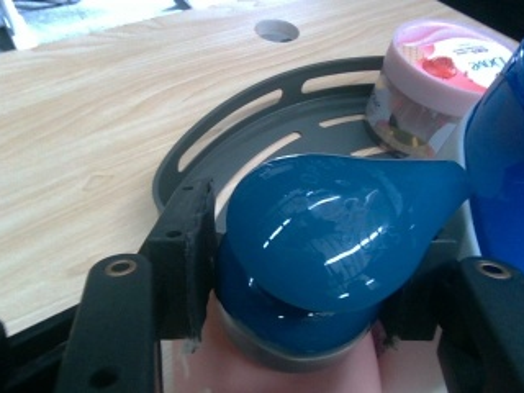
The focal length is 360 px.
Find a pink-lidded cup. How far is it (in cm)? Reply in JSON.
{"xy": [446, 59], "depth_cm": 24.4}
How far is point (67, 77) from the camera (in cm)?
31.3
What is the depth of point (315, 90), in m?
0.31
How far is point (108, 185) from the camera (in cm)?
24.4
